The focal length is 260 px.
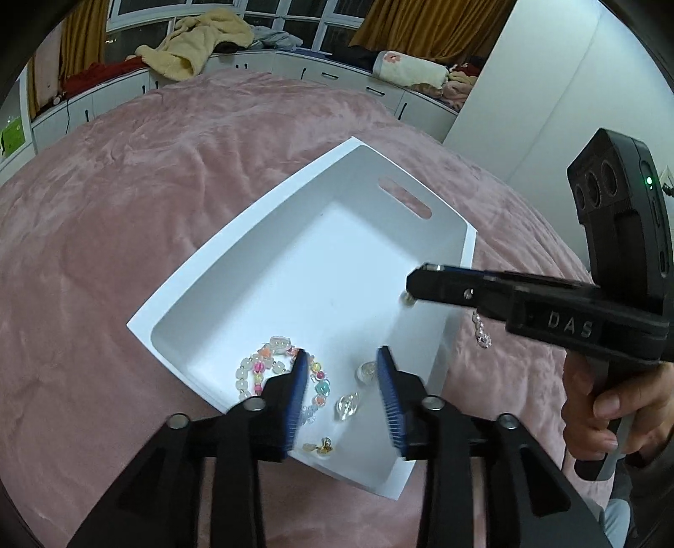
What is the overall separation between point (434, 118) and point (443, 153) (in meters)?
0.92

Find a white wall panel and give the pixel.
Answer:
(548, 84)

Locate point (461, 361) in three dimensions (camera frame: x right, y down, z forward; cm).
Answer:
(14.8, 8.7, 28.2)

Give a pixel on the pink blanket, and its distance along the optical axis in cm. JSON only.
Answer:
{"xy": [127, 211], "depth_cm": 23.0}

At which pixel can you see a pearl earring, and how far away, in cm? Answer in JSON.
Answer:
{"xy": [482, 333], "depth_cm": 31.7}

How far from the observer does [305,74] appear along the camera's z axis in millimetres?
1382

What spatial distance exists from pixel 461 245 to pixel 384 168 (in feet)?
0.41

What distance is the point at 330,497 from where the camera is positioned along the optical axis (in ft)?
0.57

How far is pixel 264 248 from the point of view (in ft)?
0.70

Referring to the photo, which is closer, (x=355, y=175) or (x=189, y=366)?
(x=189, y=366)

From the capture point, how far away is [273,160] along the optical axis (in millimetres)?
355

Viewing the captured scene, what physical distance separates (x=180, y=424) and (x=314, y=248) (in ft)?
0.84

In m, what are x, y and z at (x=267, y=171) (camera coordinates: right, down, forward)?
(-0.104, -0.172, 0.337)

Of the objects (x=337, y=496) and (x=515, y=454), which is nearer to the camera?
(x=515, y=454)

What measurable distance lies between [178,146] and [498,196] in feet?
2.45

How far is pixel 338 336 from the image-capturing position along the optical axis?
0.847 ft

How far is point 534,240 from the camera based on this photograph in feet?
1.66

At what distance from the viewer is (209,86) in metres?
0.57

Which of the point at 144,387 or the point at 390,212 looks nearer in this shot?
the point at 144,387

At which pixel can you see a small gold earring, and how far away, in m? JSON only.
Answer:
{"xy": [322, 446], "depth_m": 0.202}

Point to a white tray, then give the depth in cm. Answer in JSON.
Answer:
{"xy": [249, 236], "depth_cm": 16.6}

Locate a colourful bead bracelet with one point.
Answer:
(261, 367)

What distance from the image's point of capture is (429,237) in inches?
12.45
